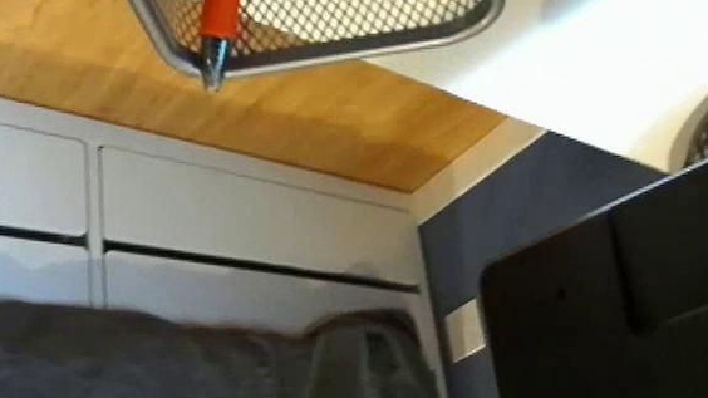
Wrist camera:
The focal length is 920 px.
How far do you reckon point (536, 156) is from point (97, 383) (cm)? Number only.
96.8
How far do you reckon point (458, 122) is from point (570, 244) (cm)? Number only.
166.4
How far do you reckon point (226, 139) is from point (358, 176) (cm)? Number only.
36.5
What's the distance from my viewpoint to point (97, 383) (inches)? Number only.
57.2
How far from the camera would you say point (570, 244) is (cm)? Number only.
42.6
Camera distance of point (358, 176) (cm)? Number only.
224.9
